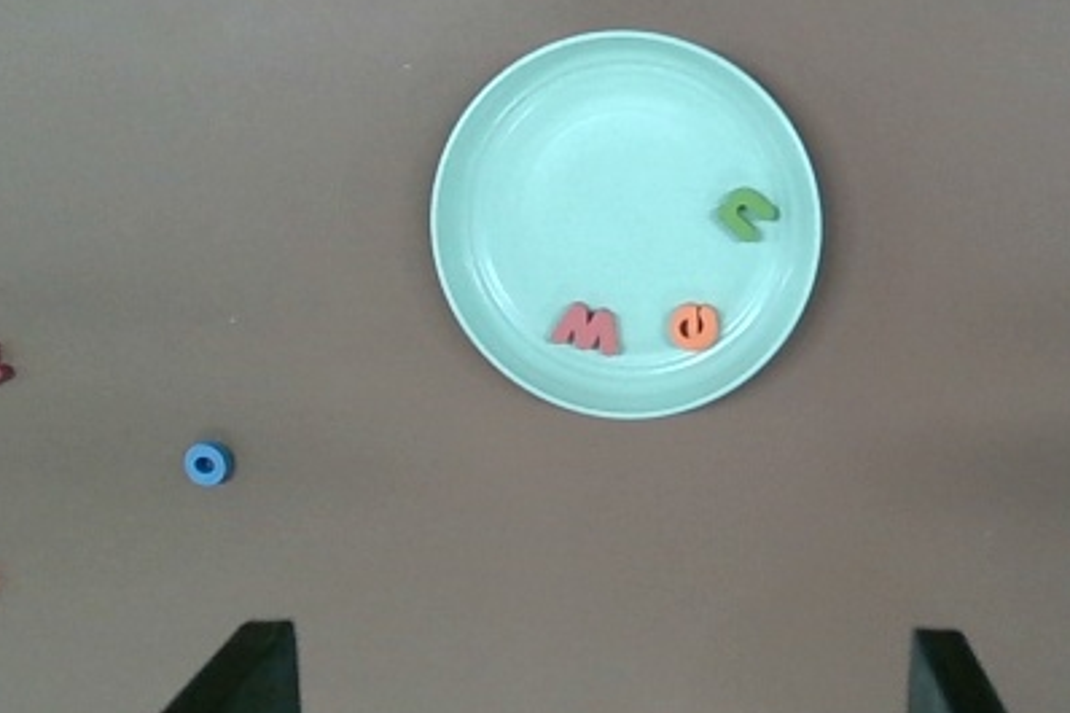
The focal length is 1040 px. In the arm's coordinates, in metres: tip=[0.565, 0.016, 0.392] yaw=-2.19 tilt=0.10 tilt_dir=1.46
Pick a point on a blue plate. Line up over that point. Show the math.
Blue plate: pixel (587, 173)
Spot straight below the gripper: (720, 263)
Error right in the image ~ -0.068 m
Error up in the image ~ 0.047 m
Image right, in the arm's axes = (cos(yaw), sin(yaw)) = (cos(-2.19), sin(-2.19)) = (-0.580, -0.814)
Image up, in the arm's axes = (-sin(yaw), cos(yaw)) = (0.814, -0.580)
Move = error right * image right + error up * image up = -0.068 * (-0.580, -0.814) + 0.047 * (0.814, -0.580) = (0.078, 0.028) m
Target = tip + move = (0.565, 0.016) + (0.078, 0.028) = (0.643, 0.044) m
Distance to move = sqrt(0.078**2 + 0.028**2) = 0.083 m
Lined up before moving (within 0.02 m)? 0.083 >= 0.02, so no
